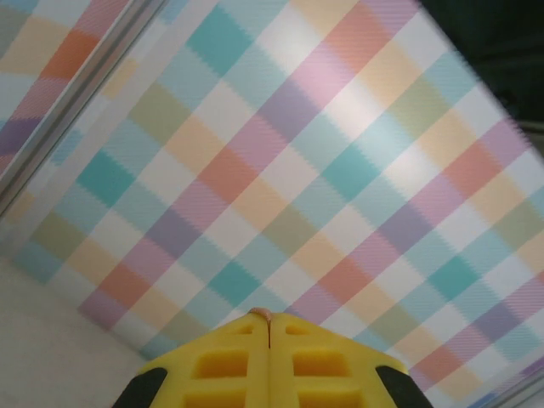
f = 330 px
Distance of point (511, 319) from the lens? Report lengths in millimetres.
Roughly 786 mm.
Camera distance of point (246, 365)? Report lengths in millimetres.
Approximately 71 mm.
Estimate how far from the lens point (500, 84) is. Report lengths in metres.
The depth is 1.522 m.
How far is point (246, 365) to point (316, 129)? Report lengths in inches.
Just about 24.1 in.
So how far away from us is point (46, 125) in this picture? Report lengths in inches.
24.2 in from the camera.
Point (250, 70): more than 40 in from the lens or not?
No.
